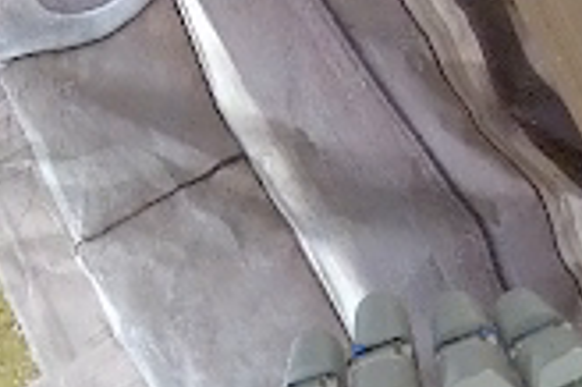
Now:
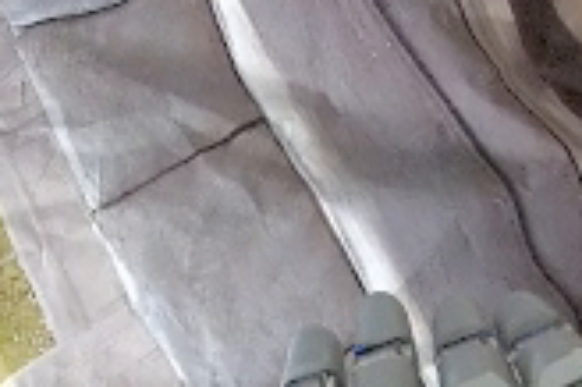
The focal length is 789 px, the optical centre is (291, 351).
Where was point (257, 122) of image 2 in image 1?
[237, 158]
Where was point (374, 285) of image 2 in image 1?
[351, 318]
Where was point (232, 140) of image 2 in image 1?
[213, 175]
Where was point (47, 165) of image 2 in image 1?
[33, 198]
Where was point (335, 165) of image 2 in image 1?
[313, 200]
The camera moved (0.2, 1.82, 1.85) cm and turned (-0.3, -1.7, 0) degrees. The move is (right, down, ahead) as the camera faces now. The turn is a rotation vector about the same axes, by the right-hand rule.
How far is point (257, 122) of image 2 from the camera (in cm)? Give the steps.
Match in image 1: (237, 158)
Lens distortion: small, but non-square pixels can throw off triangulation
Estimated depth ~ 60.8 cm
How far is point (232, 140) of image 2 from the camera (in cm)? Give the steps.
Match in image 1: (213, 175)
Lens distortion: small, but non-square pixels can throw off triangulation
Estimated depth ~ 60.4 cm
